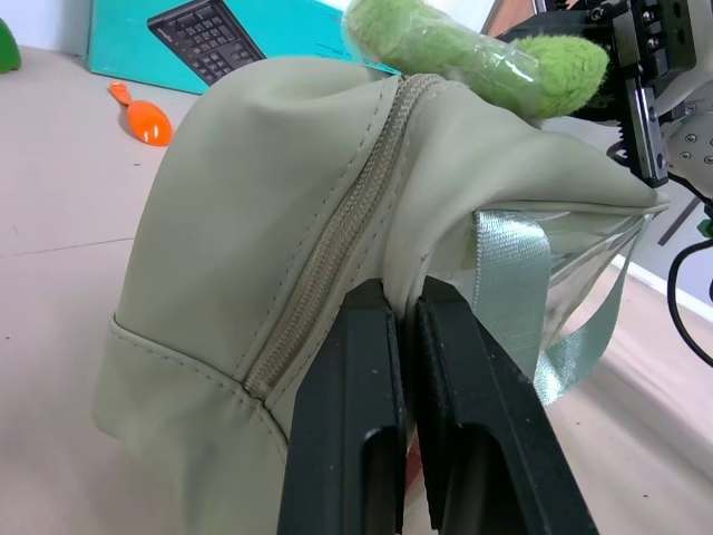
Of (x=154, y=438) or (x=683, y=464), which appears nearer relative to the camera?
(x=154, y=438)

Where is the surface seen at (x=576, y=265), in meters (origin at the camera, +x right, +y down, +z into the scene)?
(0.082, -0.002, 0.162)

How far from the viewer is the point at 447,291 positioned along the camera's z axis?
0.086 metres

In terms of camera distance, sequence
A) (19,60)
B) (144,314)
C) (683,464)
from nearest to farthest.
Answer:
(144,314) → (683,464) → (19,60)

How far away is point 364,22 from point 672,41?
4.74 inches

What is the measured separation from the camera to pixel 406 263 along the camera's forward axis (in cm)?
9.1

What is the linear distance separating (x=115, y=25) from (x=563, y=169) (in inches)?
22.64

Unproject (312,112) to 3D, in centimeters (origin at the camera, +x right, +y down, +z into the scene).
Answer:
(-1.1, -3.8, 10.4)

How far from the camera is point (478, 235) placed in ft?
0.326

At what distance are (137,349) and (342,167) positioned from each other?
82 millimetres

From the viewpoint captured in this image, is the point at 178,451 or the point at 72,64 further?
the point at 72,64

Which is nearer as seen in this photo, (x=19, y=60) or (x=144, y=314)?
(x=144, y=314)

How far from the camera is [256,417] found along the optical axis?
0.379 ft

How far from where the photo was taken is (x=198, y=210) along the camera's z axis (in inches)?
4.62

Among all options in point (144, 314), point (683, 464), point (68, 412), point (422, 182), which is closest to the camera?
point (422, 182)

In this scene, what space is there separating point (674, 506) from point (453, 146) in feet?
0.991

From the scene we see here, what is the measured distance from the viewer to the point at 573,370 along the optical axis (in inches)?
7.90

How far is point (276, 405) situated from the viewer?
113mm

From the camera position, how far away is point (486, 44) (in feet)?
0.421

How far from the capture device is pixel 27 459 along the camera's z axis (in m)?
0.155

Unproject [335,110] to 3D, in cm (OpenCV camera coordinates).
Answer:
(-0.5, -3.8, 10.4)

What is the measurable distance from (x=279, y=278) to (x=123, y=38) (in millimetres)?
552

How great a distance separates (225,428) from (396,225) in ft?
0.243
